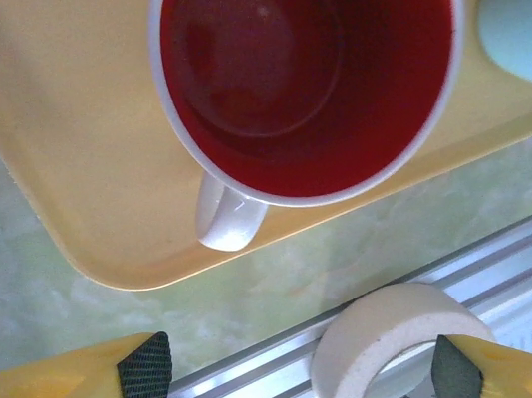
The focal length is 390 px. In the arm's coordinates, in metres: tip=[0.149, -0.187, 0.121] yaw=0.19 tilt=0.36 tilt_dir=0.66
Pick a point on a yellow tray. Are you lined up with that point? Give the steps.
Yellow tray: at (67, 147)
Going straight down, the gripper lands at: (231, 195)
Gap right in the picture ~ -0.067 m
Gap up in the picture ~ 0.029 m
Picture right, in the arm's axes = (cos(yaw), sin(yaw)) = (cos(0.19), sin(0.19)) = (0.982, 0.189)
Picture up, in the arm's axes = (-sin(yaw), cos(yaw)) = (-0.189, 0.982)
Move = gap right * picture right + gap up * picture up = -0.067 * (0.982, 0.189) + 0.029 * (-0.189, 0.982) = (-0.071, 0.016) m
Goal = tip + move = (0.149, -0.187) + (-0.071, 0.016) = (0.078, -0.171) m
Distance to move = sqrt((-0.071)**2 + 0.016**2) = 0.073 m
Lined up (within 0.02 m)? 0.073 >= 0.02, so no
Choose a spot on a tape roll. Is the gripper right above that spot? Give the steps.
Tape roll: at (376, 351)
Going straight down, the gripper lands at: (231, 195)
Gap right in the picture ~ 0.071 m
Gap up in the picture ~ -0.088 m
Picture right, in the arm's axes = (cos(yaw), sin(yaw)) = (cos(0.19), sin(0.19)) = (0.982, 0.189)
Picture up, in the arm's axes = (-sin(yaw), cos(yaw)) = (-0.189, 0.982)
Move = gap right * picture right + gap up * picture up = 0.071 * (0.982, 0.189) + (-0.088) * (-0.189, 0.982) = (0.086, -0.073) m
Goal = tip + move = (0.149, -0.187) + (0.086, -0.073) = (0.235, -0.260) m
Distance to move = sqrt(0.086**2 + (-0.073)**2) = 0.113 m
Lined up (within 0.02 m)? 0.113 >= 0.02, so no
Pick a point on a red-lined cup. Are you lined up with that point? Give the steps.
Red-lined cup: at (306, 68)
Going straight down, the gripper lands at: (231, 195)
Gap right in the picture ~ 0.035 m
Gap up in the picture ~ 0.059 m
Picture right, in the arm's axes = (cos(yaw), sin(yaw)) = (cos(0.19), sin(0.19)) = (0.982, 0.189)
Picture up, in the arm's axes = (-sin(yaw), cos(yaw)) = (-0.189, 0.982)
Move = gap right * picture right + gap up * picture up = 0.035 * (0.982, 0.189) + 0.059 * (-0.189, 0.982) = (0.023, 0.065) m
Goal = tip + move = (0.149, -0.187) + (0.023, 0.065) = (0.172, -0.122) m
Distance to move = sqrt(0.023**2 + 0.065**2) = 0.069 m
Lined up (within 0.02 m)? 0.069 >= 0.02, so no
